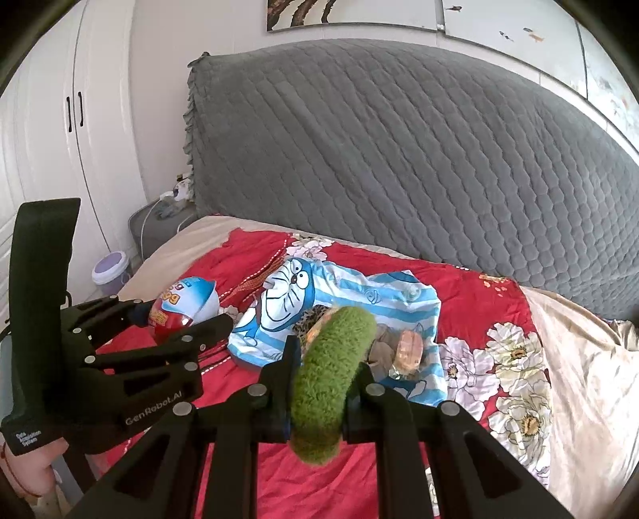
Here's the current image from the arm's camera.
- Check: pixel (188, 397) nearer than 0.2 meters to camera? (Y/N)
= Y
- Does pixel (118, 361) lie beyond 0.2 meters of the camera? (Y/N)
= N
- What's the camera depth reading for pixel (171, 145), in m? Digits only.
= 1.030
- How far is pixel (374, 302) from where the picture was taken, in m? Digits only.
= 0.458
- Is pixel (482, 137) nearer the camera than pixel (339, 339), or is it the reverse?
= pixel (339, 339)
